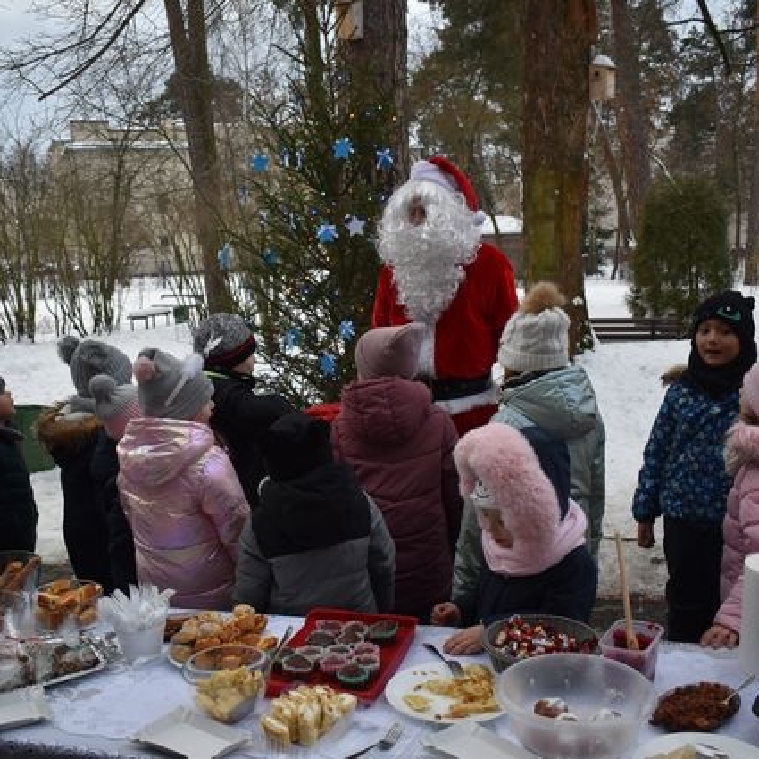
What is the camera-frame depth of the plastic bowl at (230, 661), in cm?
201.8
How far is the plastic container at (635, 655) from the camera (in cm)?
189.6
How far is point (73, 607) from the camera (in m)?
2.408
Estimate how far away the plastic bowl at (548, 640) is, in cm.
201.0
